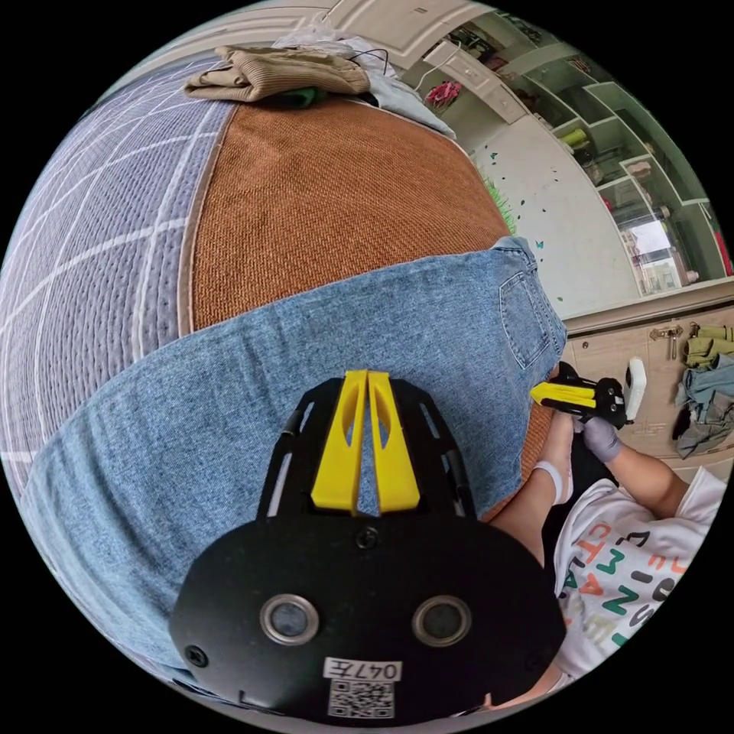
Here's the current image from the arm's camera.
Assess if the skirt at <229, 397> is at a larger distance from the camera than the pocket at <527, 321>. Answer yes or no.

No.

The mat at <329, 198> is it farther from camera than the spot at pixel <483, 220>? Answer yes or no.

No.

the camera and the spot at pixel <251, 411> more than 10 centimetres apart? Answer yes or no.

Yes.

